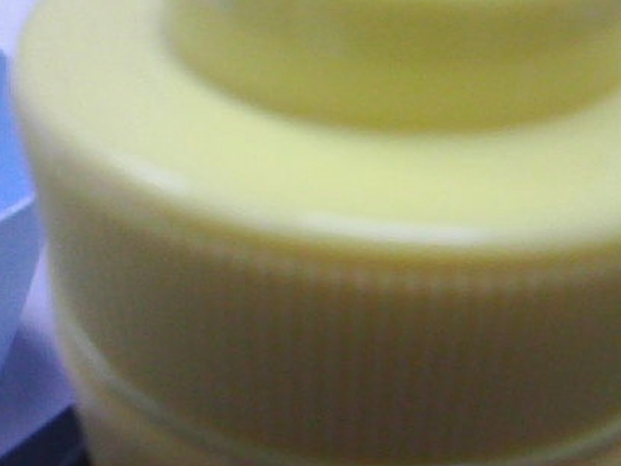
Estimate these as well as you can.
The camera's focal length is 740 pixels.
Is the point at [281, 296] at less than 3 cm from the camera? No.
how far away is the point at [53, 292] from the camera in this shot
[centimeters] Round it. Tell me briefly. Seen from the camera, the point at [53, 292] lies at a depth of 7 cm.
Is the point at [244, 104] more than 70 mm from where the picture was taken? No.
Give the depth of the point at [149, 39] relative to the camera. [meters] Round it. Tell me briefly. The range from the camera to the point at [149, 39] is 0.06 m.
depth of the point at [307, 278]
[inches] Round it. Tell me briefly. The point at [307, 278] appears at a camera distance of 2 in.
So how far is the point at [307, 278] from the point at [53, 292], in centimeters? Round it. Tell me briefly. The distance of the point at [307, 278] from the point at [53, 292] is about 3 cm.
